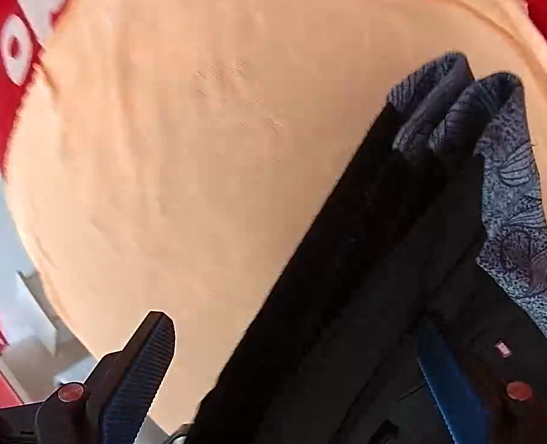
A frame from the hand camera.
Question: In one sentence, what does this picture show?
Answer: It shows a close view of a gripper over a black garment with grey patterned trim, lying on a peach cloth.

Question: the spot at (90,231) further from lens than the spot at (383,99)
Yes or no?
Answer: yes

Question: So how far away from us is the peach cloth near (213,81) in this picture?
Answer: 22.3 cm

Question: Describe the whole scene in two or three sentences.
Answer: A black garment with grey patterned fabric along its edge lies on a plain peach-coloured cloth. Two dark gripper fingers with reddish round spots reach in from the bottom of the view. Some red material with white lettering shows at the upper left corner.

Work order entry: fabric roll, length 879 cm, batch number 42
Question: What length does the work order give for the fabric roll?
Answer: 879 cm

